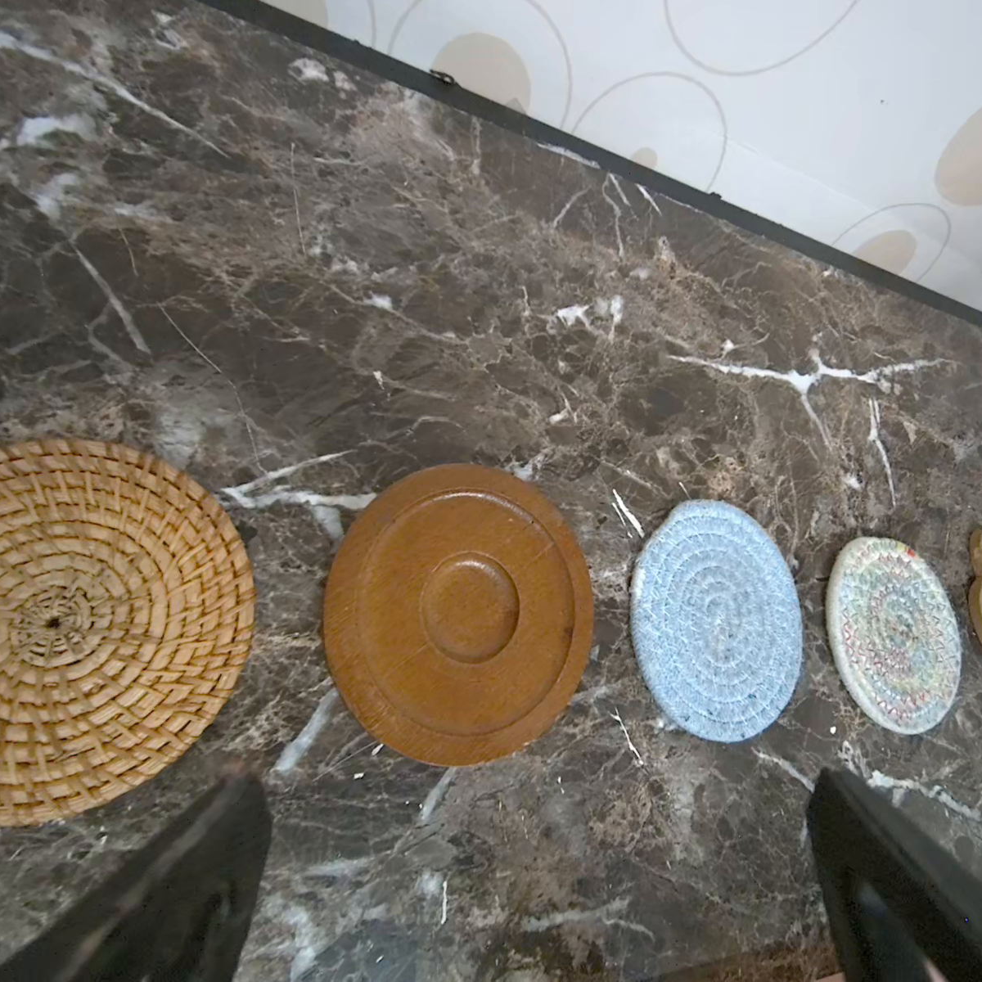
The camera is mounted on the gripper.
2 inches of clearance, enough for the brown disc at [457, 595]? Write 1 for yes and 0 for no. 0
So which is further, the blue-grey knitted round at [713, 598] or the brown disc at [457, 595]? blue-grey knitted round
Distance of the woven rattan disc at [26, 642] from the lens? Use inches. 6.5
